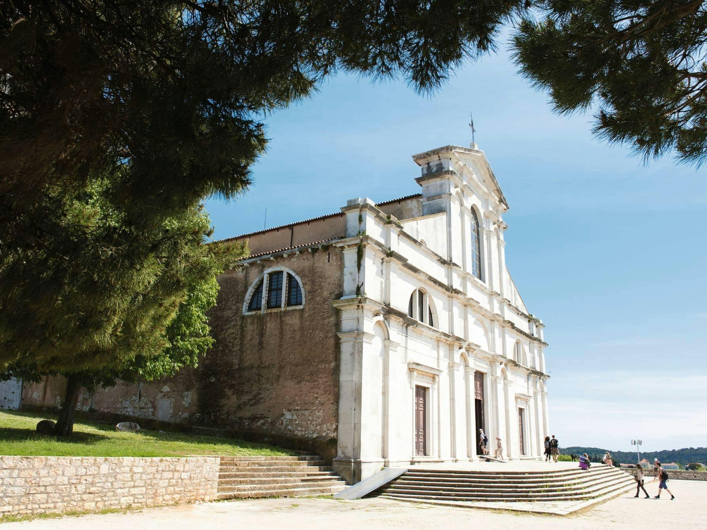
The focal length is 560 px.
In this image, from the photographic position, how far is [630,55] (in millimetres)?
6821

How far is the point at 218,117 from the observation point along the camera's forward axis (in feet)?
22.2

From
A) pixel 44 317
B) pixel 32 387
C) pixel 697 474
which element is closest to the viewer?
pixel 44 317

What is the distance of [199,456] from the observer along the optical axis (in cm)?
1250

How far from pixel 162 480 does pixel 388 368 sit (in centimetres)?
839

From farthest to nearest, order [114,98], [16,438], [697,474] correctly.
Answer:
[697,474], [16,438], [114,98]

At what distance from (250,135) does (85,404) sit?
2078cm

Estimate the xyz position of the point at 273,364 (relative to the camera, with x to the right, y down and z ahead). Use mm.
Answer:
(-2724, 3376, 19179)

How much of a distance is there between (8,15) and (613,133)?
7.10 m

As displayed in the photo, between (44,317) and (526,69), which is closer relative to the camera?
(526,69)

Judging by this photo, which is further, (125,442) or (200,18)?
(125,442)

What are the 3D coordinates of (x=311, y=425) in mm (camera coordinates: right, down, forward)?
(-1299, 4975, 17529)

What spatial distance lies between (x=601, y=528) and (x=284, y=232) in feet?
50.2

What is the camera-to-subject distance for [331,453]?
16898 millimetres

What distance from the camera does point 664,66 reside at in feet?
22.1

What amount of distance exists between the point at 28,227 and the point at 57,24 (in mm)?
2567

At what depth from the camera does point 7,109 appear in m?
6.44

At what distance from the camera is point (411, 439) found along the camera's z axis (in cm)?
1898

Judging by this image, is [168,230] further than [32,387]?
No

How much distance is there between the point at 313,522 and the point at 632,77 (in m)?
8.81

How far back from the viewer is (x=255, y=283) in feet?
67.9

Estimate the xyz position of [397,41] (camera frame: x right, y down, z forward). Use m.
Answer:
(0.52, -2.64, 6.68)

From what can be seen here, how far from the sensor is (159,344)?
14.4 meters
